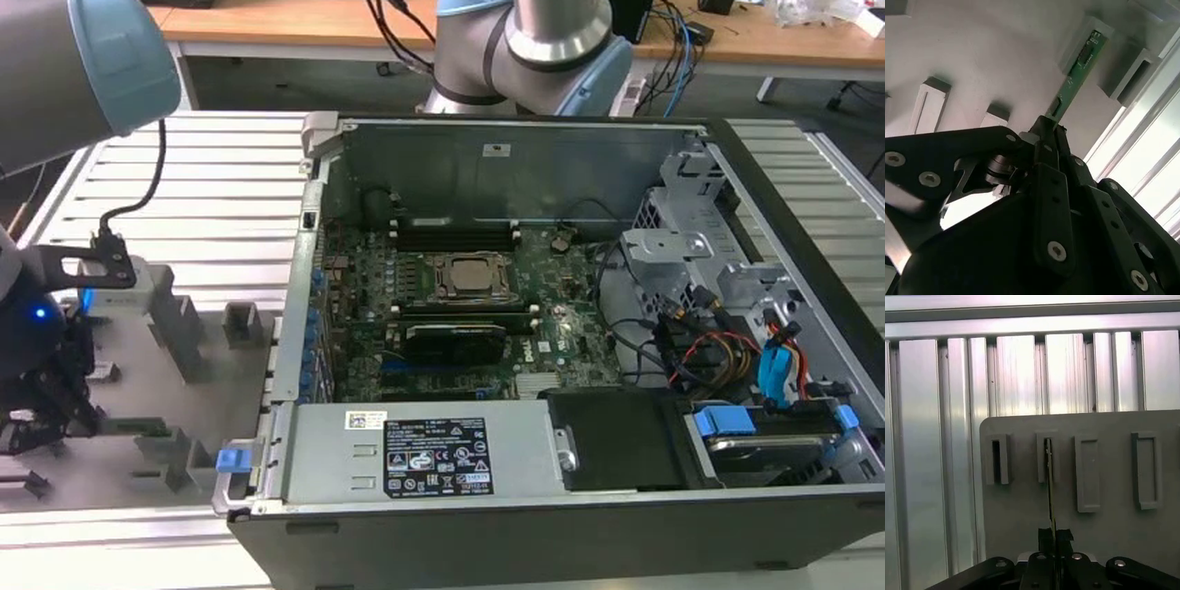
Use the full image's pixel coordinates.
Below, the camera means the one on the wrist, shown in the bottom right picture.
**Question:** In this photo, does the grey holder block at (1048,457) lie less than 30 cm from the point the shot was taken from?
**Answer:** yep

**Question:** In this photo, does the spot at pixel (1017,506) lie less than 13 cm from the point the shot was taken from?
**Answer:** nope

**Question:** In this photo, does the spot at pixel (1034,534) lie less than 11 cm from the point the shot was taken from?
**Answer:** nope

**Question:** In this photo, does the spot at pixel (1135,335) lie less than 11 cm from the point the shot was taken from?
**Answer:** nope

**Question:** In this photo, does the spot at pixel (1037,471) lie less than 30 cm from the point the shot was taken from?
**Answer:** yep

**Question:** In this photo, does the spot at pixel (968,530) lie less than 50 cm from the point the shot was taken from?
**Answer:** yep

